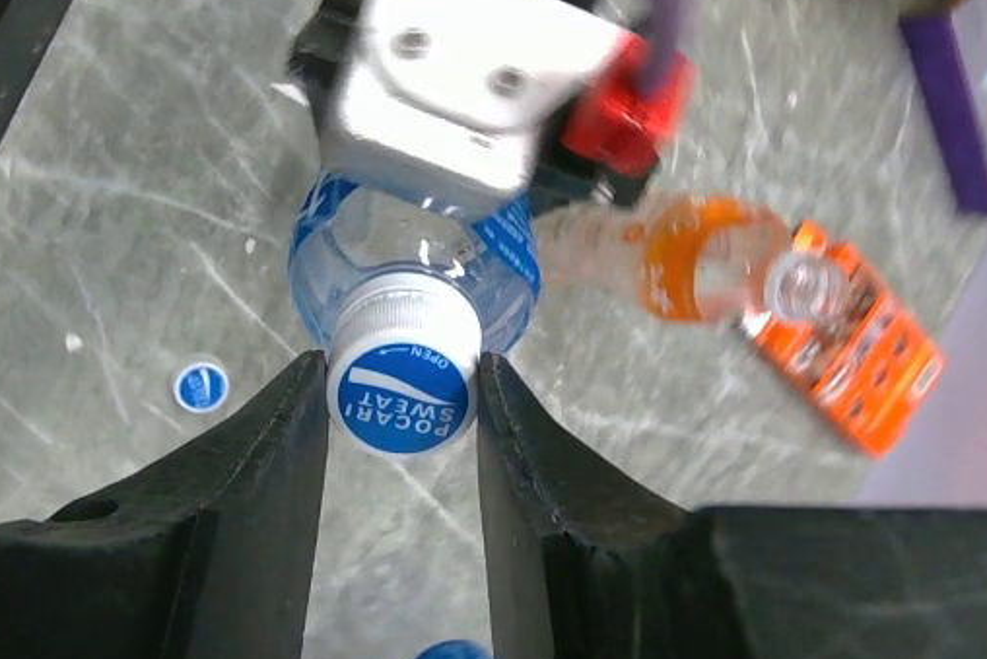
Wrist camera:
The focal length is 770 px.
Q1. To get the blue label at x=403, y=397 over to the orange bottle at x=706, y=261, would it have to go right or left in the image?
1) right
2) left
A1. 1) right

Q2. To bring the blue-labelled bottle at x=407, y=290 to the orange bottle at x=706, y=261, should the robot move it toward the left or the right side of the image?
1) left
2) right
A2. 2) right

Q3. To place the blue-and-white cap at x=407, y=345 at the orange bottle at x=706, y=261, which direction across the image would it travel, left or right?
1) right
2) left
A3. 1) right

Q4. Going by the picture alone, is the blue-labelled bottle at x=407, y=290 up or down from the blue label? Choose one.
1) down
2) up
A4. 2) up

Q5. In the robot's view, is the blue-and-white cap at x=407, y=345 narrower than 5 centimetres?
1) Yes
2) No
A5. 1) Yes

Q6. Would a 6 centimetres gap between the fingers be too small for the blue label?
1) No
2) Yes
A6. 1) No

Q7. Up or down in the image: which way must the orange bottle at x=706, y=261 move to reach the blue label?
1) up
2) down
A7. 2) down

